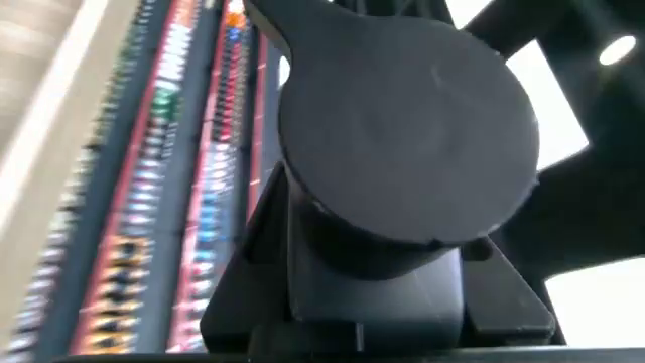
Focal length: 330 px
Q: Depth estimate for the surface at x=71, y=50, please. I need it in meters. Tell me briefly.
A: Along the camera's viewing axis, the surface at x=71, y=50 is 0.435m out.
